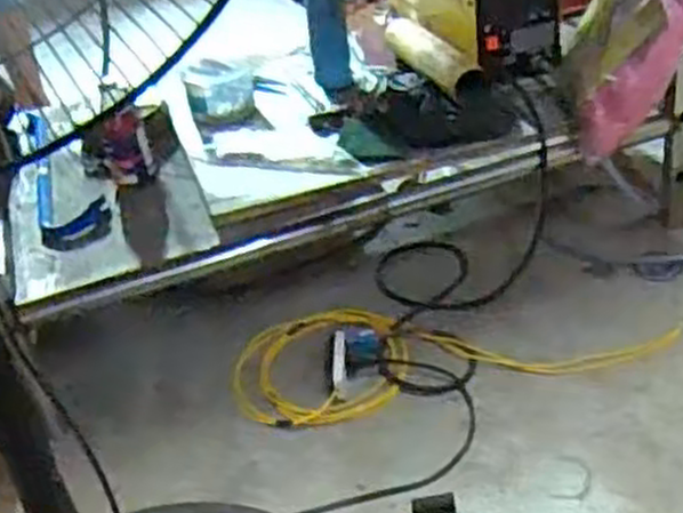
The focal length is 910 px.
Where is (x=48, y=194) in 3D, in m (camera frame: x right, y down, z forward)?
(-0.459, -0.097, 1.452)

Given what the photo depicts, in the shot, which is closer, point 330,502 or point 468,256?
point 330,502

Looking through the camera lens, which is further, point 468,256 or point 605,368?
point 468,256

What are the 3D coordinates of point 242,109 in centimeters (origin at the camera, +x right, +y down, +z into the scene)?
(-16.5, -24.7, 153.4)

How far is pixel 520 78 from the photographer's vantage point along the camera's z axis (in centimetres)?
152.0

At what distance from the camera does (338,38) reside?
1.55m

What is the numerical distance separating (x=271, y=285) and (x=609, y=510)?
63.9 cm

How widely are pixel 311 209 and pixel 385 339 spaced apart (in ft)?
0.76

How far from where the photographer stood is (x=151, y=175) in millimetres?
1426

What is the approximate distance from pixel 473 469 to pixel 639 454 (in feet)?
0.68

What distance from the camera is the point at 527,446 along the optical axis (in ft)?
3.89

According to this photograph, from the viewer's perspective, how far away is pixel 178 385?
142.6 cm

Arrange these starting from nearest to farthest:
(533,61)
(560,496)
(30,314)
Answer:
(560,496) → (30,314) → (533,61)

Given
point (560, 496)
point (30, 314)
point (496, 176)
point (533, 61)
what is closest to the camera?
point (560, 496)

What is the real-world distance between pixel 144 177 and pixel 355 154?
0.33 m

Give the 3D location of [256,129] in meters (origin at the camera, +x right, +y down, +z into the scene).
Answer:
(-0.141, -0.211, 1.519)

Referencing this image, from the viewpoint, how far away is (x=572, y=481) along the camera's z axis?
1116mm

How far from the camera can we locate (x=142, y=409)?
4.598 ft

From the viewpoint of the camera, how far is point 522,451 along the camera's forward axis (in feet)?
3.86

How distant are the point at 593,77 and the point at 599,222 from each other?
0.40 meters

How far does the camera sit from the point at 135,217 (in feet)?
4.44

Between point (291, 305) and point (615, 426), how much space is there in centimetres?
55.6

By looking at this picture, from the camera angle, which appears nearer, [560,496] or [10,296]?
[560,496]
